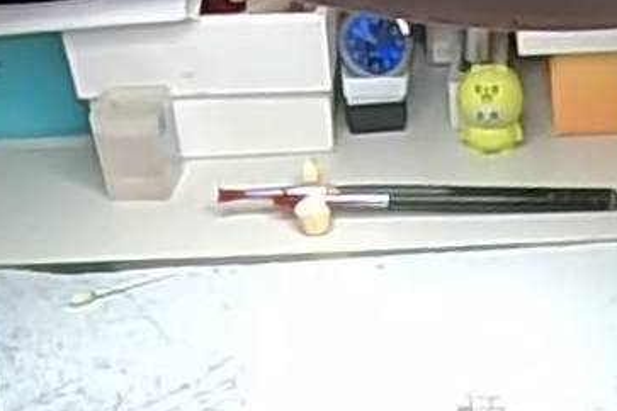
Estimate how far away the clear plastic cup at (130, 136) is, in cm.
61.7
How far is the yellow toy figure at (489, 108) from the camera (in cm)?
61.8
